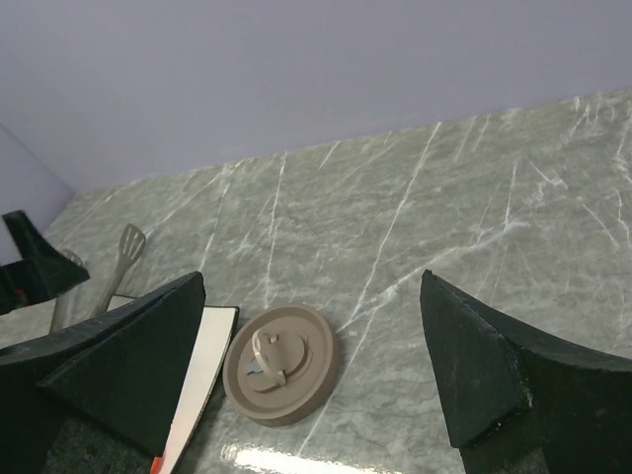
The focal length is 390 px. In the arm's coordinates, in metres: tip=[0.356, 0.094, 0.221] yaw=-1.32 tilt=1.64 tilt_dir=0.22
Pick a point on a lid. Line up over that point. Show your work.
Lid: pixel (281, 360)
Going straight down, the gripper lands at: (425, 441)
Gap right in the image ~ -0.118 m
Gap up in the image ~ 0.077 m
Image right, in the arm's axes = (cos(yaw), sin(yaw)) = (cos(-1.32), sin(-1.32)) = (0.248, -0.969)
Image up, in the arm's axes = (-sin(yaw), cos(yaw)) = (0.969, 0.248)
Move = gap right * image right + gap up * image up = -0.118 * (0.248, -0.969) + 0.077 * (0.969, 0.248) = (0.045, 0.133) m
Target = tip + move = (0.356, 0.094) + (0.045, 0.133) = (0.401, 0.227) m
Distance to move = sqrt(0.045**2 + 0.133**2) = 0.140 m
Already lined up (within 0.02 m)? 0.140 >= 0.02, so no
